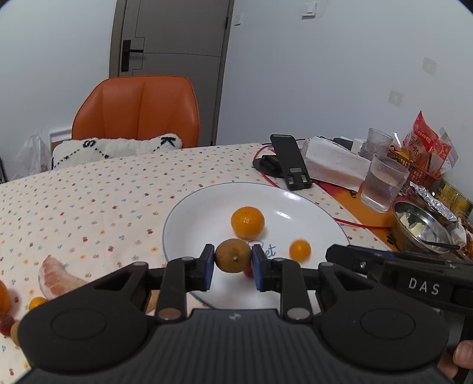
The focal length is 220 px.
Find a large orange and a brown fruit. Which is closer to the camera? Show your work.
Large orange: at (247, 220), depth ≈ 24.6 cm
Brown fruit: at (233, 252), depth ≈ 14.0 cm
Depths: 14.0 < 24.6
Answer: brown fruit
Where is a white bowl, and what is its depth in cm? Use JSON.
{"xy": [199, 220], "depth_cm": 25.7}
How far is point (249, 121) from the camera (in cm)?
140.9
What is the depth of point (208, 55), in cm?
142.5
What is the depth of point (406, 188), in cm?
47.1
